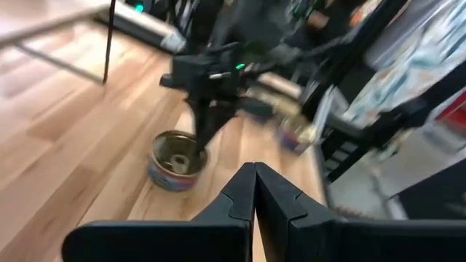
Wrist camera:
From the hand's current position, the gold-lidded tin @ (177,166) is to the left.
The remaining forward travel before the fingers are even with the gold-lidded tin @ (177,166) is 20.5 cm.
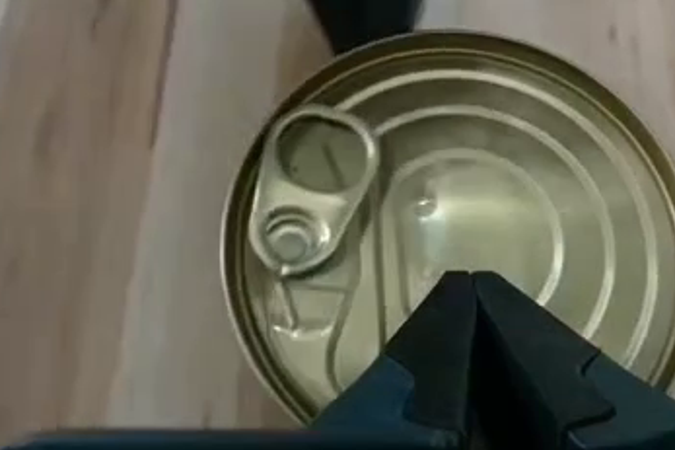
From the hand's current position, the gold-lidded tin @ (528,189) is to the right.
The remaining forward travel before the fingers are even with the gold-lidded tin @ (528,189) is 2.3 cm.
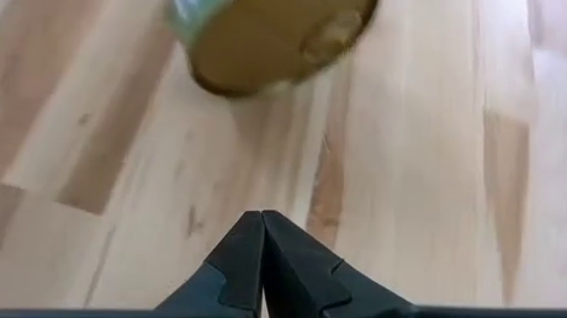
The remaining forward travel before the fingers are even with the green-labelled tin @ (273,1) is 7.5 cm.
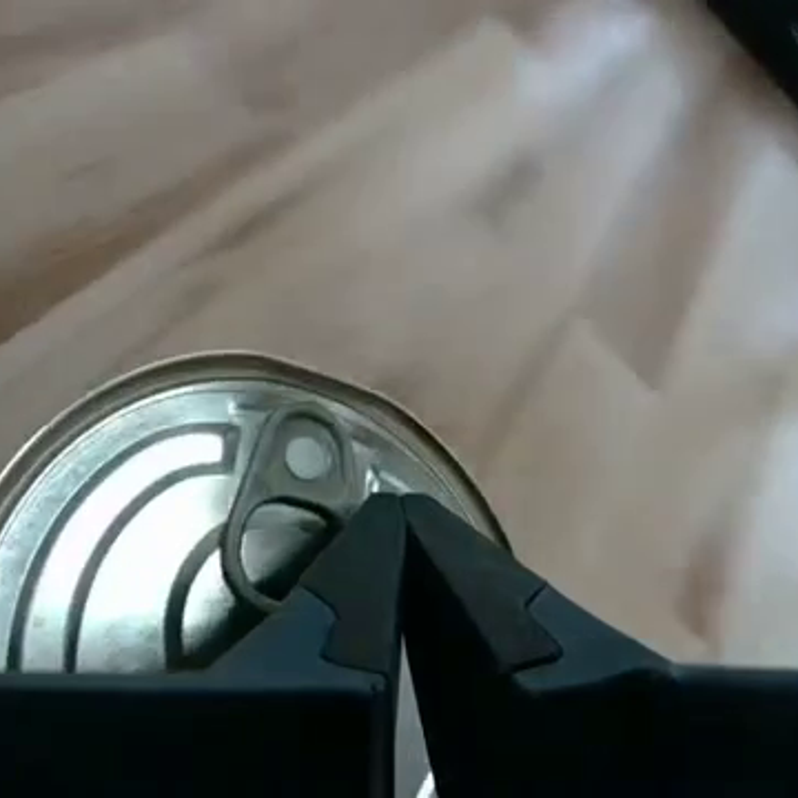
The remaining forward travel before the fingers are even with the silver tin @ (85,586) is 1.1 cm.
